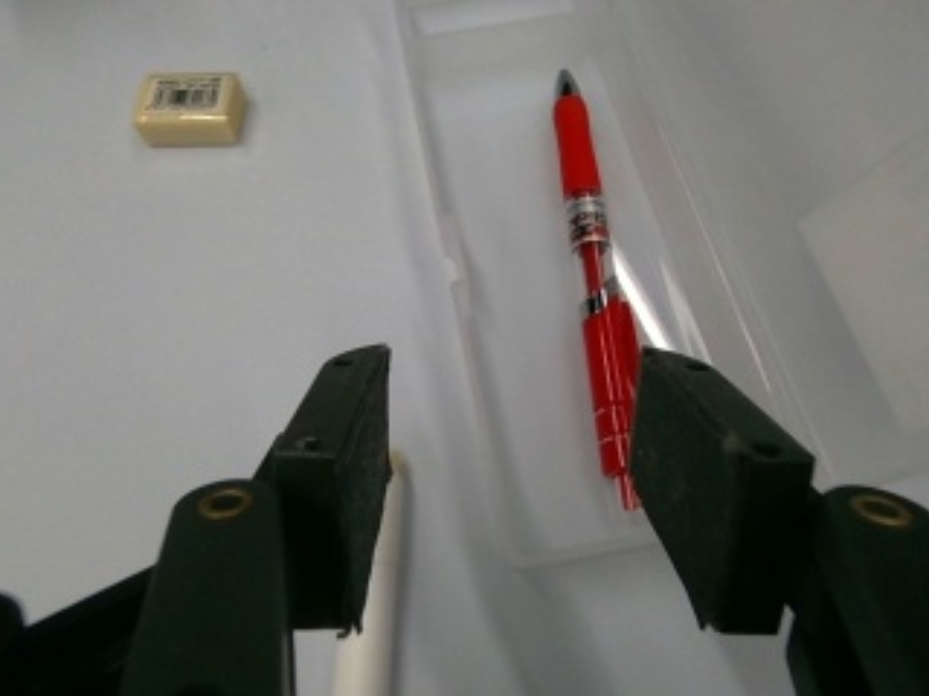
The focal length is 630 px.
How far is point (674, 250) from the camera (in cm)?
18.7
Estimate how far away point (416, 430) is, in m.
0.17
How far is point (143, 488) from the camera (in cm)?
16.6
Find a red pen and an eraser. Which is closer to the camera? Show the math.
Red pen: at (611, 337), depth ≈ 16.8 cm
Eraser: at (190, 102), depth ≈ 20.7 cm
Compare the depths: 16.8 < 20.7
Answer: red pen
